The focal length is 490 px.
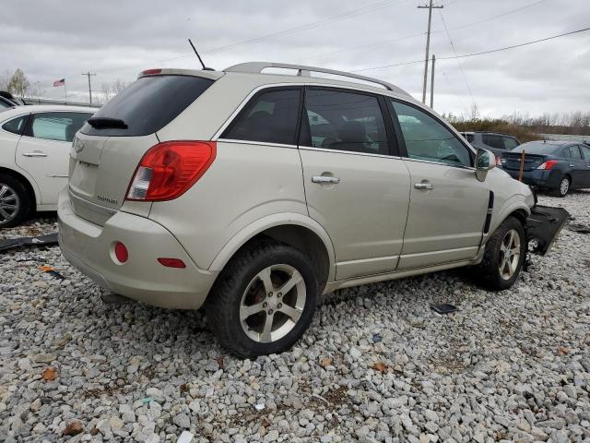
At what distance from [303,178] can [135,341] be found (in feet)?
5.14

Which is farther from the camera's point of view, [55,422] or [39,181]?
[39,181]

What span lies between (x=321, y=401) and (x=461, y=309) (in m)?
2.02

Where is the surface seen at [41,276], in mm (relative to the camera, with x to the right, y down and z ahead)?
(-2252, 486, 4379)

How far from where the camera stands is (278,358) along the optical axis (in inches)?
123

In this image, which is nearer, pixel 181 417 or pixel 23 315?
pixel 181 417

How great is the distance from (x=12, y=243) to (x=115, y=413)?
328 centimetres

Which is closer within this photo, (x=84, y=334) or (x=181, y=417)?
(x=181, y=417)

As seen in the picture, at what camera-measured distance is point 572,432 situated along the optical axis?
2.66 meters

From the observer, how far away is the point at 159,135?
8.82ft

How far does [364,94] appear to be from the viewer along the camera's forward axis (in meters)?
3.63

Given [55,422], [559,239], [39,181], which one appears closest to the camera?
[55,422]

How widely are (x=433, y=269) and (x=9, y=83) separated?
209 feet

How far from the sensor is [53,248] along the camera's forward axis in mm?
5219

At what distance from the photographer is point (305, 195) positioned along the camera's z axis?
303 centimetres

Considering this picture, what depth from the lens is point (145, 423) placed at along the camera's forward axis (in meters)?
2.47

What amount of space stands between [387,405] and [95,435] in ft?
4.99

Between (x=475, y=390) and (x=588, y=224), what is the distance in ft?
24.7

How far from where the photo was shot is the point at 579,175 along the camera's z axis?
543 inches

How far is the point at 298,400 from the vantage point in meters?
2.78

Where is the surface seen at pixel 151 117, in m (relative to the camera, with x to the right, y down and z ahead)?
(-0.82, -0.59, 2.82)

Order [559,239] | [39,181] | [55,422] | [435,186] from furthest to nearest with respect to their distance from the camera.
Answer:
[559,239] → [39,181] → [435,186] → [55,422]

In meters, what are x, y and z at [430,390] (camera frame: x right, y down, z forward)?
(0.81, 1.01, 2.95)
